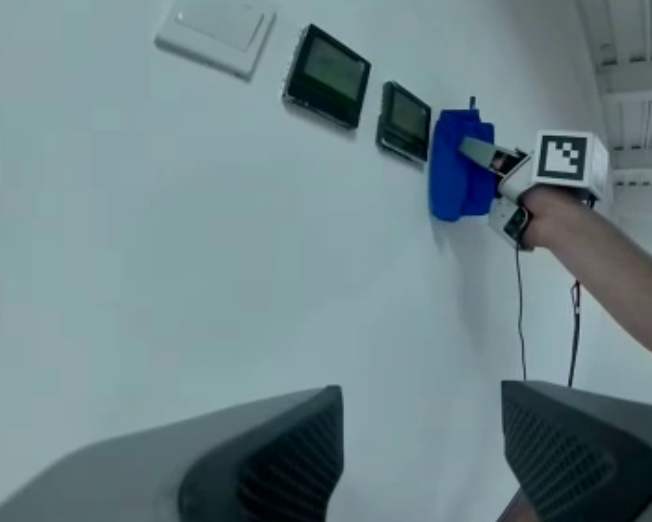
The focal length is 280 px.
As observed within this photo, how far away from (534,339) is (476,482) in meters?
0.407

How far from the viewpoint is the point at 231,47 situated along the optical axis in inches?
8.37

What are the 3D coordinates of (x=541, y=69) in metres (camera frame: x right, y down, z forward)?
(0.635, -0.623, 0.592)

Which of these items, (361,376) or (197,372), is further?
(361,376)

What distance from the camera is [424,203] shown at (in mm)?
353

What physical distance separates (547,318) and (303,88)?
2.880ft

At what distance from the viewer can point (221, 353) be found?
0.240 meters

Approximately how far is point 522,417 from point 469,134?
1.225 ft

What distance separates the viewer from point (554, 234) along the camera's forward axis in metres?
0.234

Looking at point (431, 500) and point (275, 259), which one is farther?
point (431, 500)

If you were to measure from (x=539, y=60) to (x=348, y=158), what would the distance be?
87.2cm

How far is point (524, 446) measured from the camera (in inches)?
2.51

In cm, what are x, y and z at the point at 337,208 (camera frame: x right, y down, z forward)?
(1.0, -5.3, 28.7)

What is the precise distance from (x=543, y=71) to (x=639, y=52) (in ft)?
5.224

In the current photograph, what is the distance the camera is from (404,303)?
13.57 inches

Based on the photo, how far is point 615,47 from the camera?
0.911m

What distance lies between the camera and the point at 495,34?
43.5cm

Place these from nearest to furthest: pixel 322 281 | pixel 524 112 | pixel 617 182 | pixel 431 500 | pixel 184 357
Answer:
pixel 184 357, pixel 322 281, pixel 431 500, pixel 524 112, pixel 617 182

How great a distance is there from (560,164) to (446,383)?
0.367 metres

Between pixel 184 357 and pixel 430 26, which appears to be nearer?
pixel 184 357

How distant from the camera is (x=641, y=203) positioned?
75.14 inches

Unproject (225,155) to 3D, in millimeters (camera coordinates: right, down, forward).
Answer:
(-85, -85, 230)

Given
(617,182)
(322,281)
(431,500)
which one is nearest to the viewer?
(322,281)
